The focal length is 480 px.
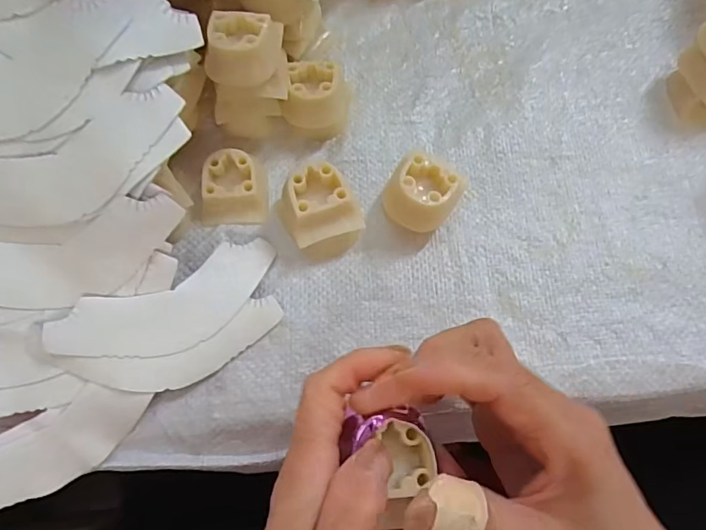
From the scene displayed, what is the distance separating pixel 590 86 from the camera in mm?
315

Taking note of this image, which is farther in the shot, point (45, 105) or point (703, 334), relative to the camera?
point (703, 334)

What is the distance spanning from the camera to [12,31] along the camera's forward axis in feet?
0.693

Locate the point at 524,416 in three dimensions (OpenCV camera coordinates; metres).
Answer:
(0.058, 0.051, 0.162)

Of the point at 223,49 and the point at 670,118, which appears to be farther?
the point at 670,118

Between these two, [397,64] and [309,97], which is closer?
[309,97]

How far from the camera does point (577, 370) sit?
0.255 meters

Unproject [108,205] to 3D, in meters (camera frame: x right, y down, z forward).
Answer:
(-0.110, -0.027, 0.215)

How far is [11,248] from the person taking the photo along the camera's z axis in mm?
224

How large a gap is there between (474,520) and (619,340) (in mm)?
152

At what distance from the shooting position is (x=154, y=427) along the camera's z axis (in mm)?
243

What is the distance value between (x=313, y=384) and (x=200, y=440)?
9.5 cm

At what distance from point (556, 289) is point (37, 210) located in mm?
266

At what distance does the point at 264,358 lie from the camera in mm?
254

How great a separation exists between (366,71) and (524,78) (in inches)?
4.10

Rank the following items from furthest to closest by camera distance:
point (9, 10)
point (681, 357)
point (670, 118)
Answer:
point (670, 118), point (681, 357), point (9, 10)

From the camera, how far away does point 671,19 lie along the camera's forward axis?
1.099 feet

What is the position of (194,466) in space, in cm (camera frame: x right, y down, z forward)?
(-8.1, 10.3, 24.6)

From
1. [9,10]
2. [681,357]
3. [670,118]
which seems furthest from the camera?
[670,118]

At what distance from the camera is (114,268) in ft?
0.752

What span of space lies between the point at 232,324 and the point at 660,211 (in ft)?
0.848

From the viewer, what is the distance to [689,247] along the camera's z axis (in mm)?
280

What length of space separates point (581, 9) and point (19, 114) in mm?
351
